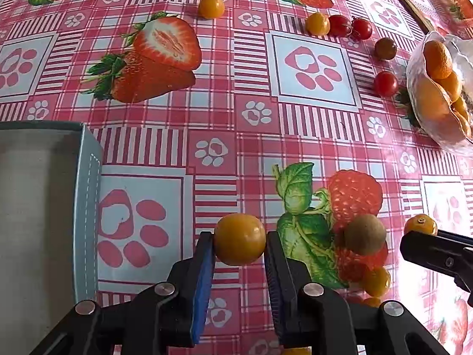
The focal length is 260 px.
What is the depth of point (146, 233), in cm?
13.7
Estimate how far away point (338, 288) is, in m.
0.147
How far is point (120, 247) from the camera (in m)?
0.132
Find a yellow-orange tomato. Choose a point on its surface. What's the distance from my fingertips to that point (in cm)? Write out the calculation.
Where the fingertips would meet: at (239, 240), depth ≈ 13.1 cm
Yellow-orange tomato: at (238, 233), depth ≈ 10.9 cm
Ahead = object depth - fingertip depth = 10.9 - 13.1 = -2.2 cm
Right of the fingertips ≈ 0.0 cm
Down from the fingertips ≈ -0.9 cm
Distance = √(ahead² + right² + down²) = √((-2.2)² + 0.0² + (-0.9)²) = 2.4 cm
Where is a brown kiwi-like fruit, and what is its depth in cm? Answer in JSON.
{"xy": [364, 233], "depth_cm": 13.9}
